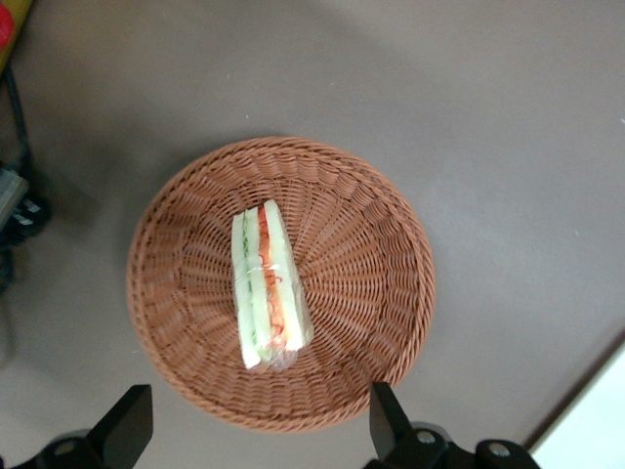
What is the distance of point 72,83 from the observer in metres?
0.379

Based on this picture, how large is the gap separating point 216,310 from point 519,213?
342 millimetres

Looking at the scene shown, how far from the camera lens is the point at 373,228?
396 millimetres

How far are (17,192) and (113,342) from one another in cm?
19.1

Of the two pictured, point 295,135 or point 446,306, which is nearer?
point 295,135

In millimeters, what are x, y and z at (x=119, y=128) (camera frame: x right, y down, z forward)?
(-201, -114, 387)

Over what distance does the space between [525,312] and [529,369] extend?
7.2 centimetres

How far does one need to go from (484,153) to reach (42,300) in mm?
508

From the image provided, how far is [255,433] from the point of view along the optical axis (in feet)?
1.480

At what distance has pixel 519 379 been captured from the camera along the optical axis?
0.440 metres

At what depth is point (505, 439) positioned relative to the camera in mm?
454

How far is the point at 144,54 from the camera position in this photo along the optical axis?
375 millimetres

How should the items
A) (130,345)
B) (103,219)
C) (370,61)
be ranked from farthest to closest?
1. (130,345)
2. (103,219)
3. (370,61)

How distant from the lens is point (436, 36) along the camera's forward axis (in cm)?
37.3

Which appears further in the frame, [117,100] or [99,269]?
[99,269]

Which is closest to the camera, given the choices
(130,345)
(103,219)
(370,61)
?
(370,61)

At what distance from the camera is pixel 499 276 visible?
417 mm

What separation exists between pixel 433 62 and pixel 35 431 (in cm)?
61.2

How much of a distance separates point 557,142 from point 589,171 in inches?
1.89

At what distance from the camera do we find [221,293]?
402mm

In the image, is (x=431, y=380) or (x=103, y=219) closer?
(x=103, y=219)

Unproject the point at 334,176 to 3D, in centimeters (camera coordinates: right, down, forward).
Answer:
(1.8, -6.0, 35.9)

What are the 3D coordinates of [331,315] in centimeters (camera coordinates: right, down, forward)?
(1.7, 8.1, 40.6)
